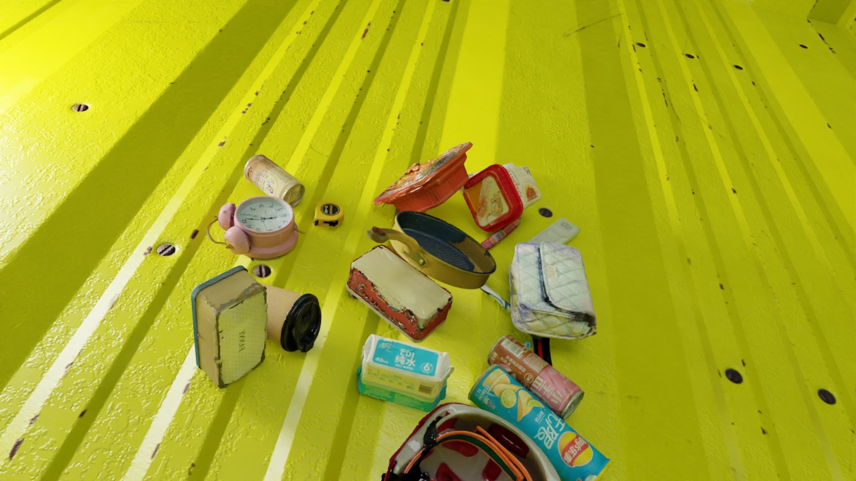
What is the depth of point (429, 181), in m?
1.156
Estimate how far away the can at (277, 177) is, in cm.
117.7
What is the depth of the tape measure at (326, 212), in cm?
115.7
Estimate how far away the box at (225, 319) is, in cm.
84.8
